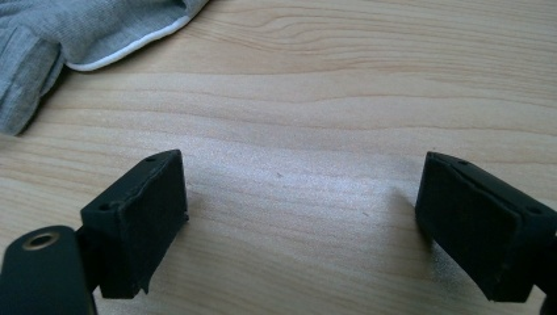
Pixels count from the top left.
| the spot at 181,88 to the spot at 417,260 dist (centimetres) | 11.2 |
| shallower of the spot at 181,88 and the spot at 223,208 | spot at 223,208 |
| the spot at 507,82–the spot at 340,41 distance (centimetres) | 7.7 |
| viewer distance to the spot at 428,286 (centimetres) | 8.9 |
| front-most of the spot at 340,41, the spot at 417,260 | spot at 417,260 |
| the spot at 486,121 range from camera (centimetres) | 11.7 |
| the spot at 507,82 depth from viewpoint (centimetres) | 12.7 |
